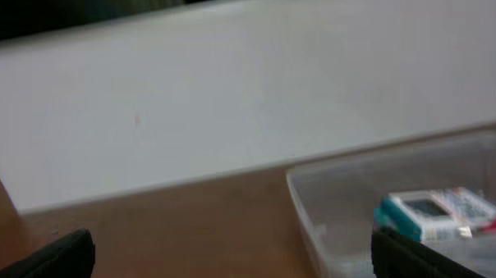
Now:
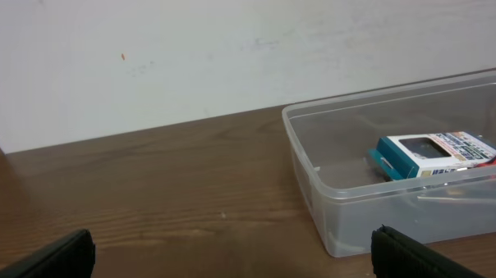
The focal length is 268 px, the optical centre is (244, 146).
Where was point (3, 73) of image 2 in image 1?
[27, 137]
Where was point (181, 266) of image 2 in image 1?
out of view
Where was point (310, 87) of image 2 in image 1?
[313, 144]
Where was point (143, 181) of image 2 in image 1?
[152, 242]
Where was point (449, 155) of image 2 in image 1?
[451, 215]
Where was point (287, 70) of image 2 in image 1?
[290, 129]
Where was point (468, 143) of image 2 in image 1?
[469, 202]
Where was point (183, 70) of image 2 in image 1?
[192, 131]
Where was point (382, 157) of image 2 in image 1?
[386, 217]
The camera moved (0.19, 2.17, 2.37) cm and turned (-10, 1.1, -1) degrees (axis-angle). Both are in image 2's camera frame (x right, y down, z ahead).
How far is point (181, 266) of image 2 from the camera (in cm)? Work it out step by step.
In image 1: out of view, so can't triangulate
Depth by eye: about 29.1 cm
